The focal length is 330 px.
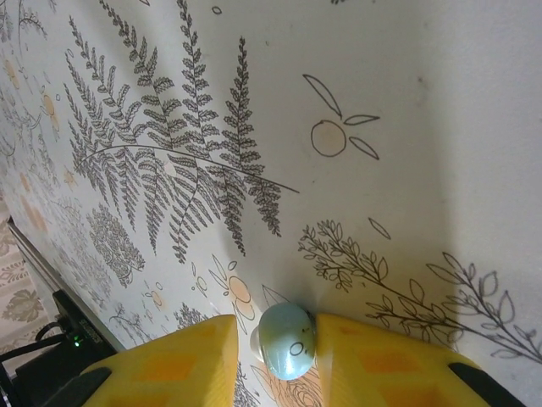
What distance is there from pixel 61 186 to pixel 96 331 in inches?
6.46

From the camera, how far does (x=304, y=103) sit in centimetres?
7.0

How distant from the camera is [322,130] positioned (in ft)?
0.228

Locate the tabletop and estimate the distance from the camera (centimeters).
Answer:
[406, 103], 5.6 centimeters

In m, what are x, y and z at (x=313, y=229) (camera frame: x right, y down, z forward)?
(0.010, 0.006, 0.081)

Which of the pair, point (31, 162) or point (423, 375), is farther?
point (31, 162)

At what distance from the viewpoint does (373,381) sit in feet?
0.191

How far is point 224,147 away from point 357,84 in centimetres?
4.4

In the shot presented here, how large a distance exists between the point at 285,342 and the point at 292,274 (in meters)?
0.018

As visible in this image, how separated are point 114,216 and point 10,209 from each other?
374mm

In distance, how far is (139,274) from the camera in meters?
0.181

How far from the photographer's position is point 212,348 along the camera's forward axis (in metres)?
0.071

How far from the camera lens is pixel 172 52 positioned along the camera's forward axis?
0.094 metres

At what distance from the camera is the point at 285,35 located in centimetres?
6.7

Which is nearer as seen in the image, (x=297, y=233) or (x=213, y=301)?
(x=297, y=233)

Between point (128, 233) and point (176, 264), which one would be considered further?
point (128, 233)

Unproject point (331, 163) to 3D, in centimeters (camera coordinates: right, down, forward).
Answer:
(1.2, -0.9, 7.1)

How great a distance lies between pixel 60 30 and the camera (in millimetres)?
138
